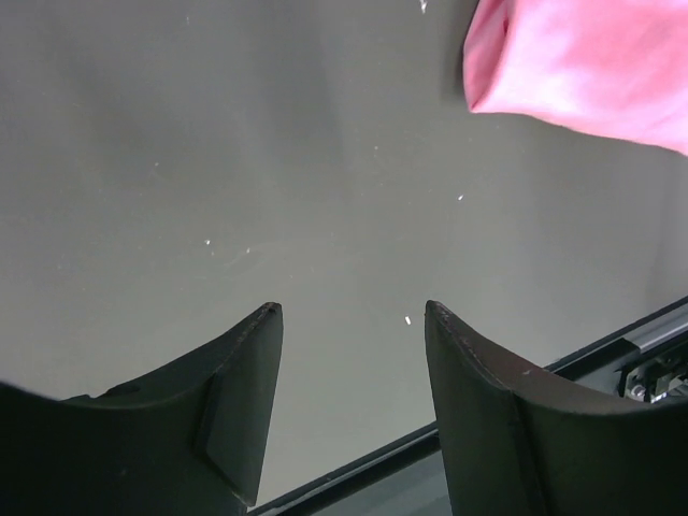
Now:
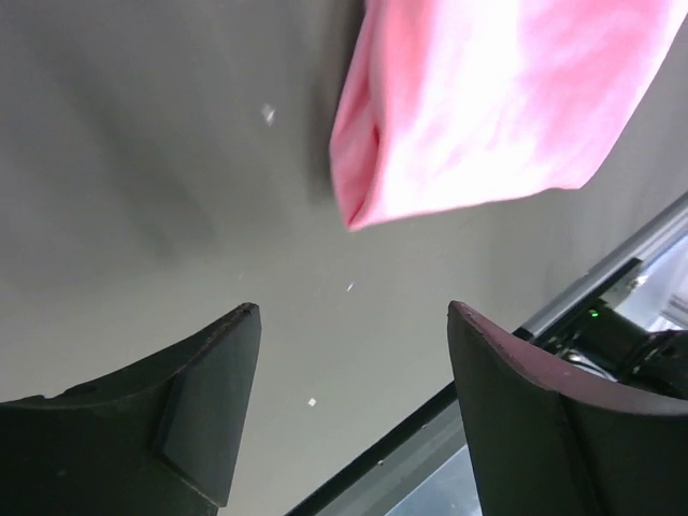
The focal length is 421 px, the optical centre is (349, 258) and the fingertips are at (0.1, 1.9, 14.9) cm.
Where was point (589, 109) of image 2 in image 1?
out of view
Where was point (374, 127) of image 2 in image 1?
[505, 19]
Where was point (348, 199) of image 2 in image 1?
[474, 88]
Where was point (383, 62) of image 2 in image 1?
out of view
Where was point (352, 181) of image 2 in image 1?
[479, 72]
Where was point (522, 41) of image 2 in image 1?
out of view
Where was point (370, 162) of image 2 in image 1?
[497, 51]
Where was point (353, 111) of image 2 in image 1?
[490, 7]
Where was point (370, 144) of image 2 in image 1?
[499, 35]
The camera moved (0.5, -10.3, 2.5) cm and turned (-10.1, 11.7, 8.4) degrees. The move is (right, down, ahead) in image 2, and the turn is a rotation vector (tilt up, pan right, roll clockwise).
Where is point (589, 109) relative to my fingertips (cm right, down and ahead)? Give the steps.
Match in image 1: out of view, so can't triangulate
Depth by eye: about 21.7 cm
Right of the camera: about 12.5 cm
Down from the camera: about -7.8 cm
From the fingertips = (right, down, depth) - fingertips = (12.5, -7.8, 21.7) - (0.1, 1.9, 14.9) = (12.4, -9.7, 6.8) cm
Between the fingers? no
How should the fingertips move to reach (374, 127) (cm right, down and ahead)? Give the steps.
Match in image 1: (505, 19)
Lens distortion: small
Without the rotation = (505, 19) rotated by (10.1, -11.7, -8.4) degrees = (382, -93)
Shift in y = -93 - 127 = -220 px
Pixels from centre = -93 - 258 = -351 px
Depth = (focal length * move down - pixels from centre * move ahead) / shift = (421 * (-10.3) - (-351) * 2.5) / (-220) = (-4336.3 - (-877.5)) / (-220) = -3458.8 / (-220) = 15.7 cm
Right of the camera = (x - centre x) * depth / focal length = (374 - 349) * 15.7 / 421 = 0.9 cm
Down from the camera = (y - centre y) * depth / focal length = (127 - 258) * 15.7 / 421 = -4.9 cm
From the fingertips = (right, down, depth) - fingertips = (0.9, -4.9, 15.7) - (0.1, 1.9, 14.9) = (0.8, -6.8, 0.8) cm
Between the fingers? no
